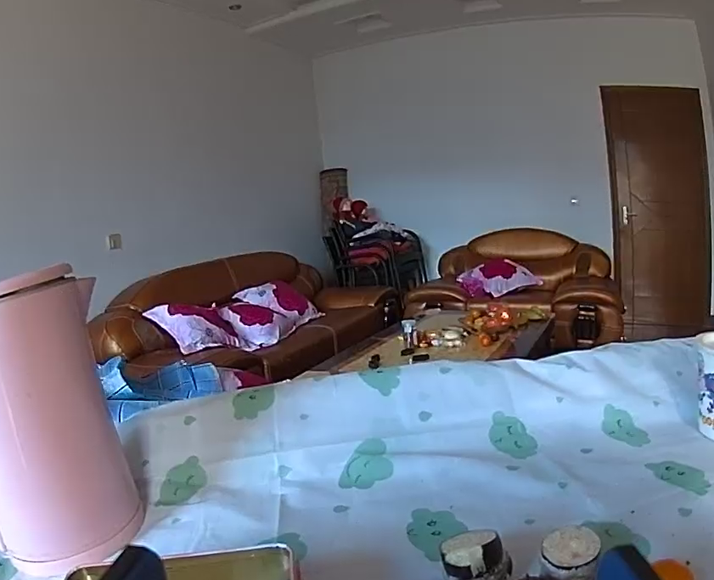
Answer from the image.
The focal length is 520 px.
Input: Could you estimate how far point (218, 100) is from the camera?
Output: 3.71 metres
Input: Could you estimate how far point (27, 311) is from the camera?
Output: 0.32 metres
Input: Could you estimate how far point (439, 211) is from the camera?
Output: 4.57 metres
